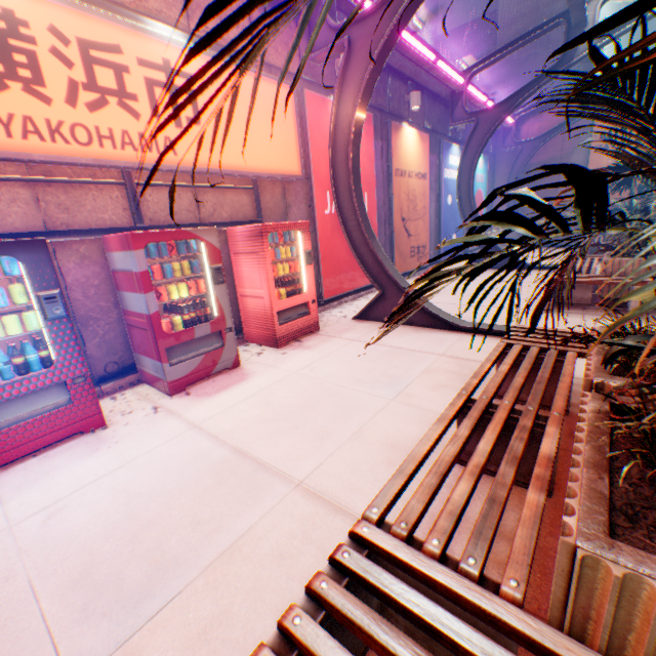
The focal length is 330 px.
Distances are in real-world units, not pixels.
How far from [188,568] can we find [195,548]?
127 mm

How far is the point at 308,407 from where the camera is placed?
368 centimetres

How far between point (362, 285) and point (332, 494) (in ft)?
23.2

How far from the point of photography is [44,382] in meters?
3.22

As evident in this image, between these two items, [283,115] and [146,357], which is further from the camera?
[283,115]

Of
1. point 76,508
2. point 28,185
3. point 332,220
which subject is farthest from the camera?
point 332,220

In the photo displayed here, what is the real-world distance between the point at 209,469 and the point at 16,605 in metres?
1.27

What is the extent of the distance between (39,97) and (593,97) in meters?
4.99

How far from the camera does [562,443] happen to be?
2760 mm

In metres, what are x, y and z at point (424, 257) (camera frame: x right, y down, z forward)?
(3.55, -2.57, 12.01)

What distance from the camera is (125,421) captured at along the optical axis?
3.73m

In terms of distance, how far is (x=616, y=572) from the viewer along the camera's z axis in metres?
0.93

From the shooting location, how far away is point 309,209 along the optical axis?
24.0 ft

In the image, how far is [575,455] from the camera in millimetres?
1376

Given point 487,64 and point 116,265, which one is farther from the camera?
point 487,64

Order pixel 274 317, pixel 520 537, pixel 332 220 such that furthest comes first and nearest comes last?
1. pixel 332 220
2. pixel 274 317
3. pixel 520 537

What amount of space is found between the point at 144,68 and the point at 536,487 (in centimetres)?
595

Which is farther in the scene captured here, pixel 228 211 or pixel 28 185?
pixel 228 211

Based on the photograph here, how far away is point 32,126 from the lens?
138 inches

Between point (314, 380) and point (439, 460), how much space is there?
262 cm

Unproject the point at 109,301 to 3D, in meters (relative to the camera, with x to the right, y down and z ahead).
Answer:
(-2.99, -0.36, 4.48)

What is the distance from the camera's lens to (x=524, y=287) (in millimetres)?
8445

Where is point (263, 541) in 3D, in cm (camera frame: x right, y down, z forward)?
(-41, 138, 212)
